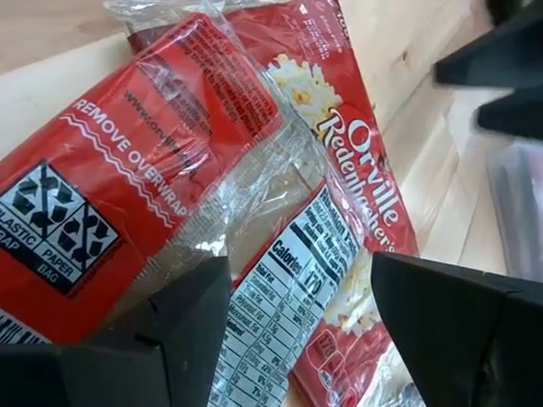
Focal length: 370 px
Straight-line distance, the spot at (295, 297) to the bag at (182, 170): 0.052 m.
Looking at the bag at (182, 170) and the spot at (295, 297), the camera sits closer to the bag at (182, 170).
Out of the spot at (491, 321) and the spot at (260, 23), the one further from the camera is the spot at (260, 23).
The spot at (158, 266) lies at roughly 0.084 m from the camera.
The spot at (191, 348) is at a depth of 0.073 m.
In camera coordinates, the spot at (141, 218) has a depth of 0.081 m.
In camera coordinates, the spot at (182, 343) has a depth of 0.068 m.
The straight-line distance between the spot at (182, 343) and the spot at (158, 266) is 0.022 m.
